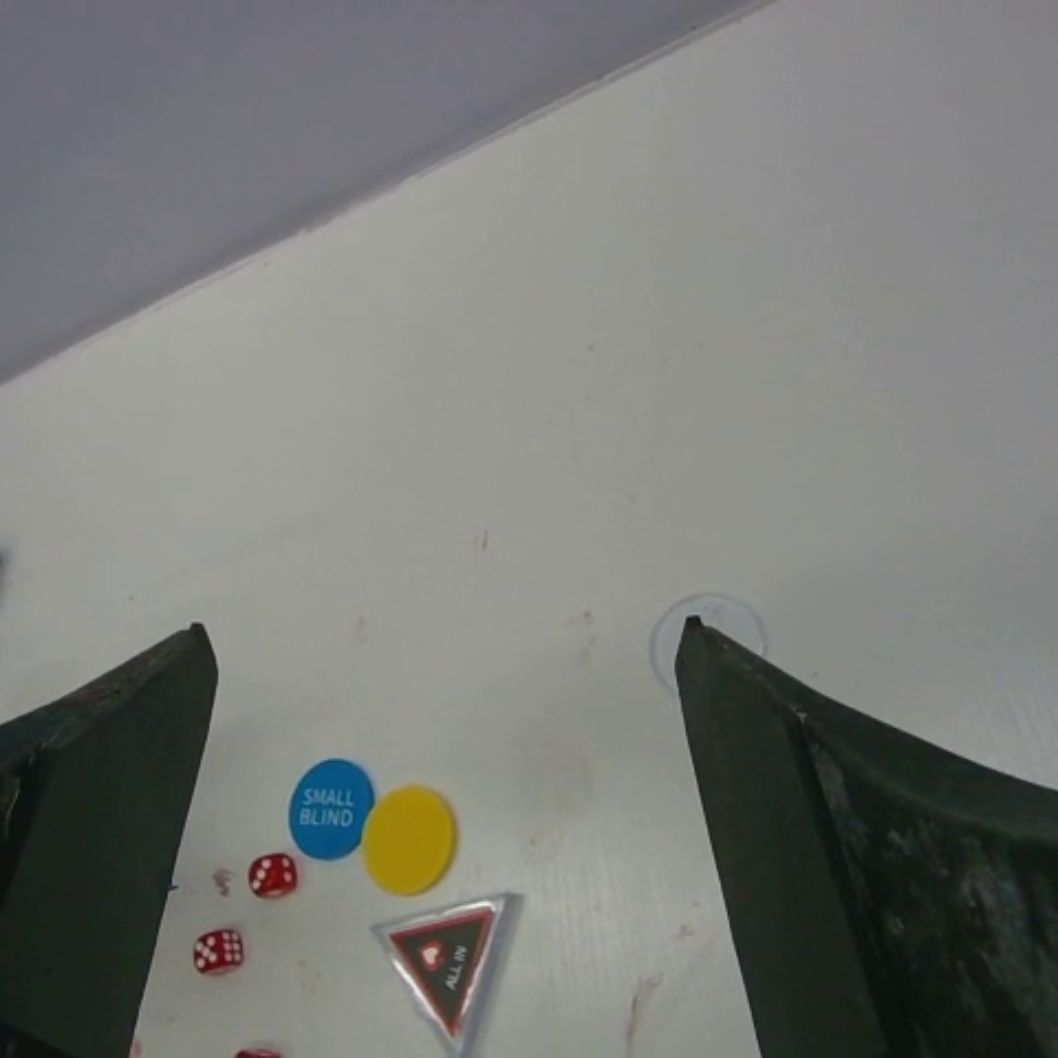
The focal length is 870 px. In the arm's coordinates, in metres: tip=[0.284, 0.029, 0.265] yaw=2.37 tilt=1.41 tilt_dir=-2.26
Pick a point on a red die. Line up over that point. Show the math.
Red die: at (270, 871)
Going straight down, the gripper lands at: (755, 858)
Offset right in the picture ≈ -0.238 m
Offset up in the picture ≈ 0.011 m
Picture right, in the arm's axes = (cos(yaw), sin(yaw)) = (cos(2.37), sin(2.37)) = (-0.717, 0.697)
Picture up, in the arm's axes = (-sin(yaw), cos(yaw)) = (-0.697, -0.717)
Move = offset right · picture right + offset up · picture up = -0.238 · (-0.717, 0.697) + 0.011 · (-0.697, -0.717) = (0.163, -0.174) m
Goal = tip + move = (0.284, 0.029) + (0.163, -0.174) = (0.447, -0.145) m
Length of the move = √(0.163² + (-0.174)²) = 0.238 m
Lined up before the move (within 0.02 m)? 0.238 ≥ 0.02, so no
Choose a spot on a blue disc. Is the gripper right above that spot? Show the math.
Blue disc: at (333, 799)
Going straight down, the gripper lands at: (755, 858)
Offset right in the picture ≈ -0.204 m
Offset up in the picture ≈ 0.045 m
Picture right, in the arm's axes = (cos(yaw), sin(yaw)) = (cos(2.37), sin(2.37)) = (-0.717, 0.697)
Picture up, in the arm's axes = (-sin(yaw), cos(yaw)) = (-0.697, -0.717)
Move = offset right · picture right + offset up · picture up = -0.204 · (-0.717, 0.697) + 0.045 · (-0.697, -0.717) = (0.115, -0.174) m
Goal = tip + move = (0.284, 0.029) + (0.115, -0.174) = (0.399, -0.145) m
Length of the move = √(0.115² + (-0.174)²) = 0.209 m
Lined up (within 0.02 m)? 0.209 ≥ 0.02, so no
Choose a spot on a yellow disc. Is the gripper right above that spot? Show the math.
Yellow disc: at (408, 838)
Going straight down, the gripper lands at: (755, 858)
Offset right in the picture ≈ -0.159 m
Offset up in the picture ≈ 0.021 m
Picture right, in the arm's axes = (cos(yaw), sin(yaw)) = (cos(2.37), sin(2.37)) = (-0.717, 0.697)
Picture up, in the arm's axes = (-sin(yaw), cos(yaw)) = (-0.697, -0.717)
Move = offset right · picture right + offset up · picture up = -0.159 · (-0.717, 0.697) + 0.021 · (-0.697, -0.717) = (0.099, -0.126) m
Goal = tip + move = (0.284, 0.029) + (0.099, -0.126) = (0.383, -0.097) m
Length of the move = √(0.099² + (-0.126)²) = 0.160 m
Lined up (within 0.02 m)? 0.160 ≥ 0.02, so no
